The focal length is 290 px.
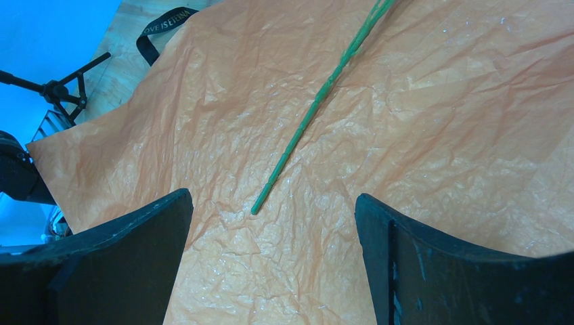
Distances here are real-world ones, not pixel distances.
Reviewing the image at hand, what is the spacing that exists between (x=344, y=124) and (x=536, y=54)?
0.14 meters

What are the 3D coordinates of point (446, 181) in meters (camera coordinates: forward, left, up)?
(0.189, -0.106, -0.013)

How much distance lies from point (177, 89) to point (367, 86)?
9.85 inches

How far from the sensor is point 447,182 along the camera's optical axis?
18.8 centimetres

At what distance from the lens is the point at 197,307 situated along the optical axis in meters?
0.28

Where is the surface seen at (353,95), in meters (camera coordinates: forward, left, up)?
(0.254, -0.061, 0.057)

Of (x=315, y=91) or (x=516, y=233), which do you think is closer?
(x=516, y=233)

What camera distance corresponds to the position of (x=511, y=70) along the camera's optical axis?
0.20 meters

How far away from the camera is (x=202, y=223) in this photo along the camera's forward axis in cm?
30.4

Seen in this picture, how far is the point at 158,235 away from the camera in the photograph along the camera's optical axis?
0.11 meters

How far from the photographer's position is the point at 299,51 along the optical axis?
0.991 feet

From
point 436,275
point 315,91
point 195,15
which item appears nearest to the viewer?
point 436,275

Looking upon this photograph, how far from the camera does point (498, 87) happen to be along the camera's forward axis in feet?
0.64

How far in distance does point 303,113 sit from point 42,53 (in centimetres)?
62.2

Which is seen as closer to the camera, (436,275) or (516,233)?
(436,275)

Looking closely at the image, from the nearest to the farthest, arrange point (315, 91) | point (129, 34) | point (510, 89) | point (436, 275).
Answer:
point (436, 275)
point (510, 89)
point (315, 91)
point (129, 34)

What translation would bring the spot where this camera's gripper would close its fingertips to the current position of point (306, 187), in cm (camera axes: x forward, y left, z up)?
(10.2, -2.5, -0.4)

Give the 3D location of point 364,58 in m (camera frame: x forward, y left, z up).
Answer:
(0.259, -0.072, 0.092)

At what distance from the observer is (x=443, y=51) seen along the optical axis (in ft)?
0.74

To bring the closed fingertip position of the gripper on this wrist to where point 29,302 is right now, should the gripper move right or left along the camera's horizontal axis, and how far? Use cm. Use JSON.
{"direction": "left", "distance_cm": 4.5}

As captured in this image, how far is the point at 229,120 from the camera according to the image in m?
0.32

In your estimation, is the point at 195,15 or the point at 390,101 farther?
the point at 195,15

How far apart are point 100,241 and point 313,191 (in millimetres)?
182

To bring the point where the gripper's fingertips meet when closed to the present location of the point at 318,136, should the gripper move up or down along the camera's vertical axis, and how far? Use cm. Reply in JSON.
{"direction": "up", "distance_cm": 4.0}

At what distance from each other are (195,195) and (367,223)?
238 mm

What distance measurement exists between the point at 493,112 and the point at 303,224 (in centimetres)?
15.7

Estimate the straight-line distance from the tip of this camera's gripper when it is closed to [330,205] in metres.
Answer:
0.10
